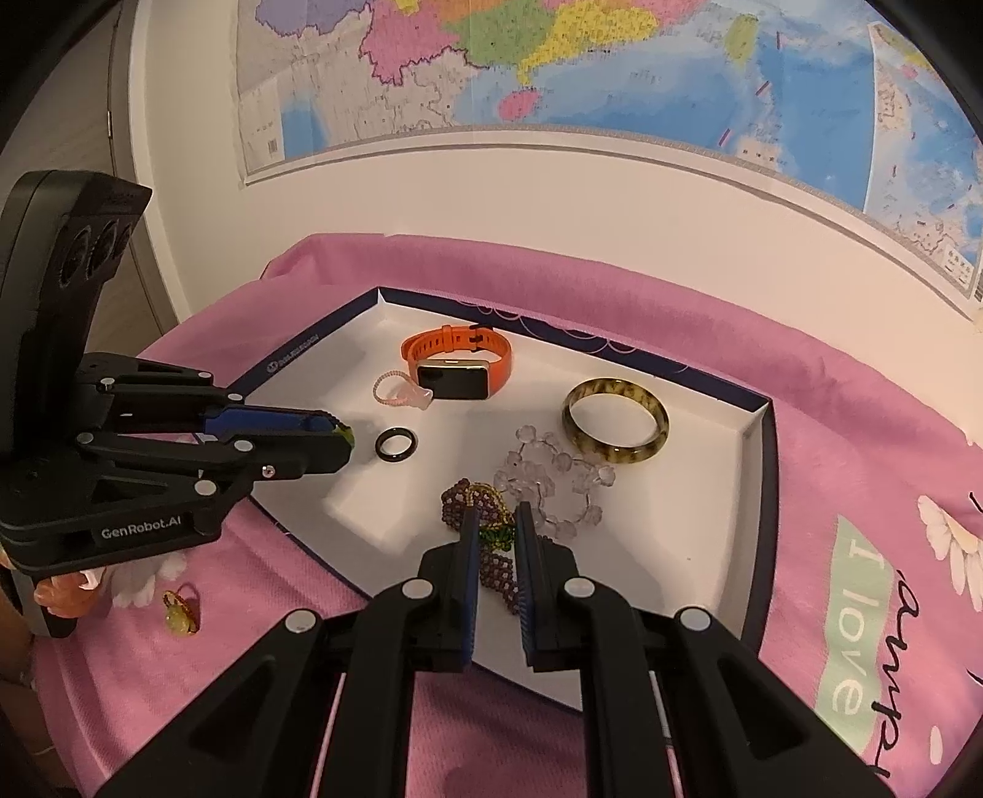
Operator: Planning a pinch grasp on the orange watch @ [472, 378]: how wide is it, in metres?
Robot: approximately 0.062 metres
